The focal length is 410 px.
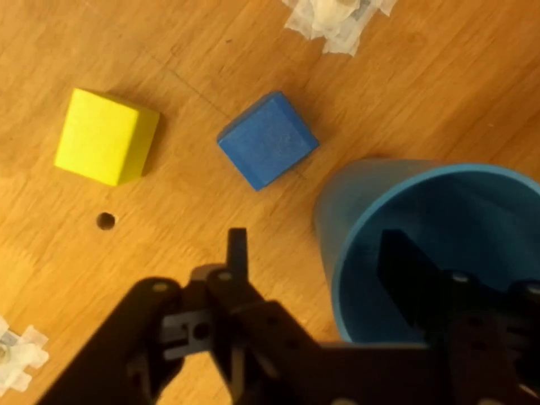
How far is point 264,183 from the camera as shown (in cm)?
17.7

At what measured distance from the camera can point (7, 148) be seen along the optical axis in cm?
19.1

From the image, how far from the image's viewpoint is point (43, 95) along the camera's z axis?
18.6 centimetres

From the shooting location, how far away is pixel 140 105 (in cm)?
18.7

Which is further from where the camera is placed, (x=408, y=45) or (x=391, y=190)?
(x=408, y=45)

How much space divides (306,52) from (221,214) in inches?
3.45

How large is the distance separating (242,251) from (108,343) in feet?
0.20

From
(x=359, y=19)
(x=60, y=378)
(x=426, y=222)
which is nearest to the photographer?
(x=60, y=378)

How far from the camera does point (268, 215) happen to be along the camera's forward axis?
212mm

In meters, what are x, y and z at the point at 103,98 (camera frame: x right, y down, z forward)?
(-0.067, -0.042, 0.162)

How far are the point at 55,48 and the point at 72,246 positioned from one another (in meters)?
0.10

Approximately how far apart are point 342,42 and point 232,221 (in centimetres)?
10.0

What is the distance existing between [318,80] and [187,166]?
2.96 inches

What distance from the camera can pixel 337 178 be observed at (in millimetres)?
197

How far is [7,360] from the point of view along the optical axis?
8.63 inches

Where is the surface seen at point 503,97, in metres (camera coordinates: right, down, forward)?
(0.112, -0.051, 0.208)

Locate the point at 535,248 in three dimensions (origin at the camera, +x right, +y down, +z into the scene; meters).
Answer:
(0.090, 0.016, 0.148)

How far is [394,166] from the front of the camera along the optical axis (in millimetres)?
155

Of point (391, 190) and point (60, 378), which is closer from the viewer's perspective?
point (60, 378)

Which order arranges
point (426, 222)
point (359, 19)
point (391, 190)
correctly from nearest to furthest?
point (391, 190), point (359, 19), point (426, 222)

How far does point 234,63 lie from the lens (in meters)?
0.19

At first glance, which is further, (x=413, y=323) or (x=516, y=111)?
(x=516, y=111)

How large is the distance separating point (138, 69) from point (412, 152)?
0.454 ft
